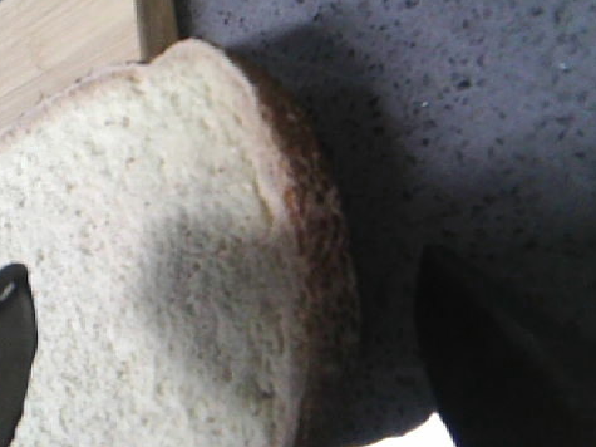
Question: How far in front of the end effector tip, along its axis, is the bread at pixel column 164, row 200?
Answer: 27 mm

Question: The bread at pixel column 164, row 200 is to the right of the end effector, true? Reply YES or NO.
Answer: NO

